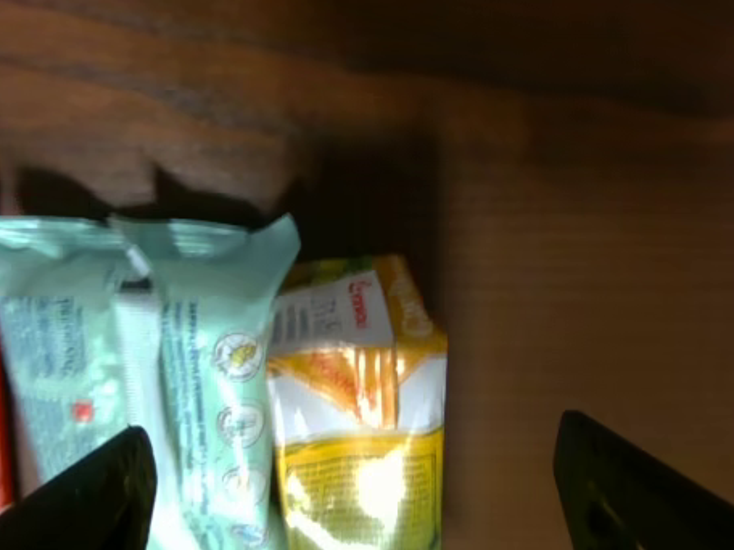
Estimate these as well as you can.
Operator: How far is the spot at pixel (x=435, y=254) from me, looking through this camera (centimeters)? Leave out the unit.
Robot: 15.7
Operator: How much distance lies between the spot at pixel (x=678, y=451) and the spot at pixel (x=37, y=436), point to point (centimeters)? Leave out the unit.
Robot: 20.9
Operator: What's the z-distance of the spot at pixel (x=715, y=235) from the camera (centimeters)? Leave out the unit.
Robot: 16.4
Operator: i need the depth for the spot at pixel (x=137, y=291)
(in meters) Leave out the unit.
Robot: 0.125
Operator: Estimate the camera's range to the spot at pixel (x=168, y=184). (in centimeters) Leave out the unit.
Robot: 14.1
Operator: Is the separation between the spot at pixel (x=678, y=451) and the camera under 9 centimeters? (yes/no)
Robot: no
